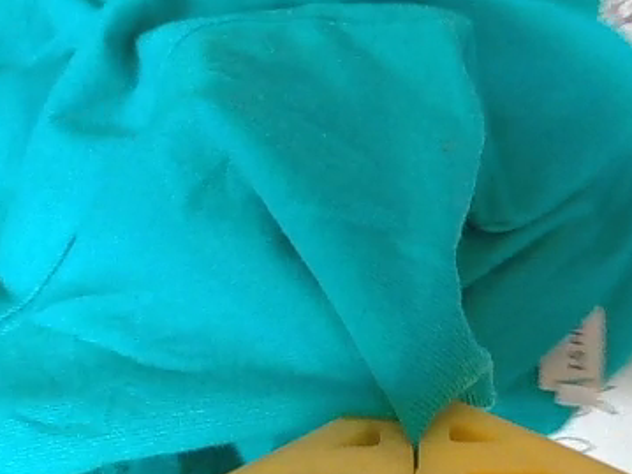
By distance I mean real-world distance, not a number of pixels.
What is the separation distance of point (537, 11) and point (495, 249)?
0.07 metres

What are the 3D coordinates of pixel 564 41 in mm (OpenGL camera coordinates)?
(66, 52, -173)

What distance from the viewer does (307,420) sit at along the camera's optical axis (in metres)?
0.10

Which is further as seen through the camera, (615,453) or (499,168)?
(615,453)

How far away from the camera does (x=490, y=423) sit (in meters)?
0.08

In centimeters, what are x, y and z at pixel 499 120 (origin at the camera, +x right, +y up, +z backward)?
(4.8, 3.0, -17.4)

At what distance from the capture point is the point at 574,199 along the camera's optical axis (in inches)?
6.82

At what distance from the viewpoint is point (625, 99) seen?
0.558 feet

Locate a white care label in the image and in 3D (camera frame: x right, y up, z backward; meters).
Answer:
(576, 358), at (0.069, -0.032, -0.179)

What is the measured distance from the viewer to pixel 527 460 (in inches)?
2.88

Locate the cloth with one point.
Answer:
[224, 138]

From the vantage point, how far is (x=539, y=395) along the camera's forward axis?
18.7cm

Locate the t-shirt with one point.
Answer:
[444,367]

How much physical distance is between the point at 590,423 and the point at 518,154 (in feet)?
0.29

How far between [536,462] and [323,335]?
0.04m

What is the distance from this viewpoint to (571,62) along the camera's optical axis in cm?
17.3

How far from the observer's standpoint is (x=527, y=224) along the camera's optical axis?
0.17 meters

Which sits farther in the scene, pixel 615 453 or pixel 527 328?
pixel 615 453

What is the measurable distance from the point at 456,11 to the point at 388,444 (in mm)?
134
